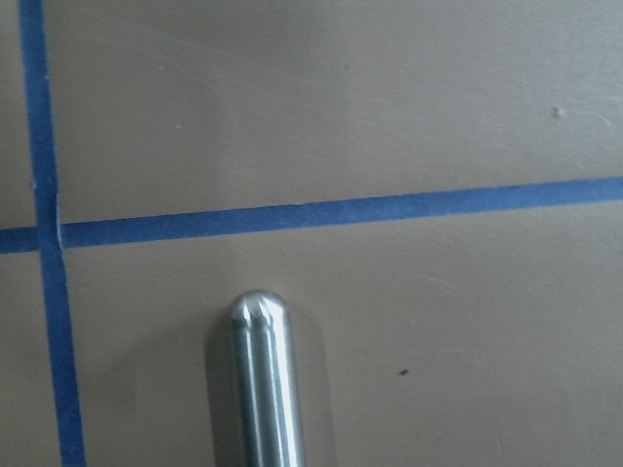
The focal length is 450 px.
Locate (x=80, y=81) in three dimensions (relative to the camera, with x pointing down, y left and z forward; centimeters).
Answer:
(-6.1, 9.2, 17.8)

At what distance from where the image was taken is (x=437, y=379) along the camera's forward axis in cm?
18.3

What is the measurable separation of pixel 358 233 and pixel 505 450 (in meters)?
0.107

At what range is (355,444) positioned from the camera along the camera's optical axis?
0.182m

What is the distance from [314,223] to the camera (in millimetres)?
181

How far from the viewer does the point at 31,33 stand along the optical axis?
0.178 meters

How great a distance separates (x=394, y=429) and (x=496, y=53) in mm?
156

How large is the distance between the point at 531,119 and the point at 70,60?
0.605 feet

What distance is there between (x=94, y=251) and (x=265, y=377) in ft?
0.276

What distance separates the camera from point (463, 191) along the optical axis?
0.596 feet

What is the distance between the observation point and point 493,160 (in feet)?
0.595

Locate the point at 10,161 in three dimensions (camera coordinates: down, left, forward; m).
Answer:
(-0.029, 0.120, 0.179)

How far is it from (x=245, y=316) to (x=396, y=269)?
63 mm

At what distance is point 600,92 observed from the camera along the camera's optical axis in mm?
181

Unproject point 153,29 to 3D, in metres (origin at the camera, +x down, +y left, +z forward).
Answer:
(-0.082, 0.063, 0.178)

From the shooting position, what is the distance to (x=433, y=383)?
0.183m

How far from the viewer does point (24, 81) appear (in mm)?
178
